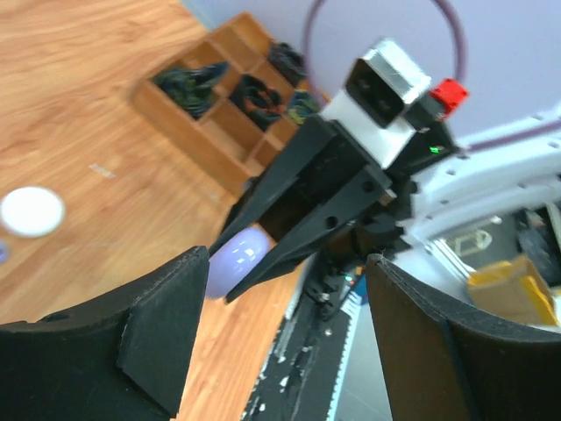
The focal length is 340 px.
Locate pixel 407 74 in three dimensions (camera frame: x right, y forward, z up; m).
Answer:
(0.069, 0.193, 0.079)

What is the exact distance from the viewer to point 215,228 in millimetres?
463

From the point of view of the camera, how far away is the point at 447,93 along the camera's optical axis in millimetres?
207

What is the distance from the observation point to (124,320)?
75mm

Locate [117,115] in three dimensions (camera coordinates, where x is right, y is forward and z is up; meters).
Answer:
(-0.218, 0.439, 0.127)

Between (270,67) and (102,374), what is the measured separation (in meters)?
0.64

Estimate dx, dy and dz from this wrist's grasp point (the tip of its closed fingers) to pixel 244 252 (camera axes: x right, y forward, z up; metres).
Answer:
(-0.023, 0.042, -0.003)

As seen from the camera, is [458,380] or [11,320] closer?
[458,380]

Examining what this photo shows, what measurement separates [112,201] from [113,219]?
0.02 meters

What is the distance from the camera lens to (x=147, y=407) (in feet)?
0.29

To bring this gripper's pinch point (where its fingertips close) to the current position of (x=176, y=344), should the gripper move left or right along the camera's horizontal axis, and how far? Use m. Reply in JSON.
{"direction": "left", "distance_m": 0.034}

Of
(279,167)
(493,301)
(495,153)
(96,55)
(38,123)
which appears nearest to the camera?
(279,167)

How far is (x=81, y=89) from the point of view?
0.42 meters

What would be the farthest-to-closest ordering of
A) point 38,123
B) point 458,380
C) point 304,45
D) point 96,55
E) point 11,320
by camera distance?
point 304,45 → point 96,55 → point 38,123 → point 11,320 → point 458,380

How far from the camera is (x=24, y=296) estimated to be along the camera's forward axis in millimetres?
301

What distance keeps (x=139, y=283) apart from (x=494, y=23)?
0.70 m

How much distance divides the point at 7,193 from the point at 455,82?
1.295 ft

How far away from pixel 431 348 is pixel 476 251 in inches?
106.65

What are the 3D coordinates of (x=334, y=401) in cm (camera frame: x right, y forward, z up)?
(6.7, 46.6, -25.7)

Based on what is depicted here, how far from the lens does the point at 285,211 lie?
259mm

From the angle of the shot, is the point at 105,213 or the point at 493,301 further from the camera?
the point at 493,301

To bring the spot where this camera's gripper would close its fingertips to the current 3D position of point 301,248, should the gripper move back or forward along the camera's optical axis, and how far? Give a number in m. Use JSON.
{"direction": "forward", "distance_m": 0.072}

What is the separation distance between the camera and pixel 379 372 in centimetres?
54.9

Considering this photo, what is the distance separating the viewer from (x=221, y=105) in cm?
52.0

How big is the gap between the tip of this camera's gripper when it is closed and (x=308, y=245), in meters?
0.08

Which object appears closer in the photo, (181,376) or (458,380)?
(458,380)

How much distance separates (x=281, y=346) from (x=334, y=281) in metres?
0.15
